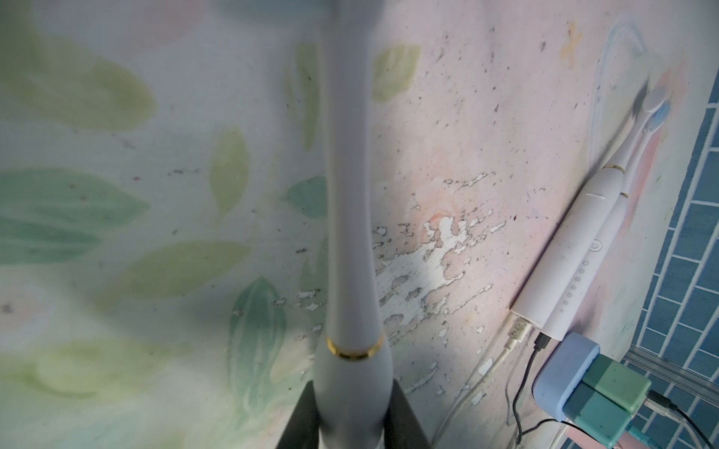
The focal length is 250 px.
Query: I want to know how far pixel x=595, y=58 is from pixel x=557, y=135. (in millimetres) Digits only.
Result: 50
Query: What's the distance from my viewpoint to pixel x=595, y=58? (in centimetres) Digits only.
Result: 16.6
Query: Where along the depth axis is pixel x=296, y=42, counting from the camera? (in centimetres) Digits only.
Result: 7.9
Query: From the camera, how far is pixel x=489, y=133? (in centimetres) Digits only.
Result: 13.6
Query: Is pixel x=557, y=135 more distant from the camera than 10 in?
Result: no
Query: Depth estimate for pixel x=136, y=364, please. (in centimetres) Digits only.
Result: 8.4
